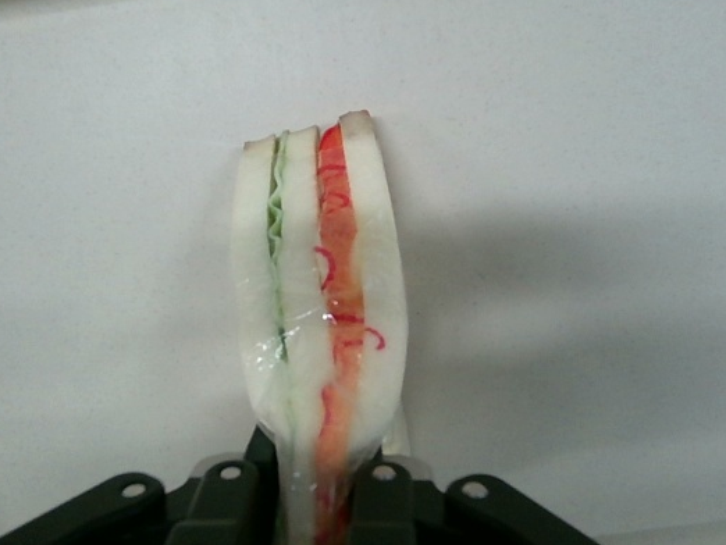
Operator: How far away from the viewer does the sandwich at pixel 320,323 sit? Reply in plain English.
Robot: In camera coordinates, the sandwich at pixel 320,323 has a depth of 14.0 cm.
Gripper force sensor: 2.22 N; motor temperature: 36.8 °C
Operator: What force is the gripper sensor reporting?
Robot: It reads 2.22 N.
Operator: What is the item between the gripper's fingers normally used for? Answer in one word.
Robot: Eating
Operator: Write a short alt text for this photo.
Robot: A wrapped sandwich held between black gripper fingers against a pale surface.
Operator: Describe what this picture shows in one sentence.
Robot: A black two-fingered gripper holds a white-bread sandwich in clear wrap, with green and orange-red layers of filling, in front of a plain light grey surface.
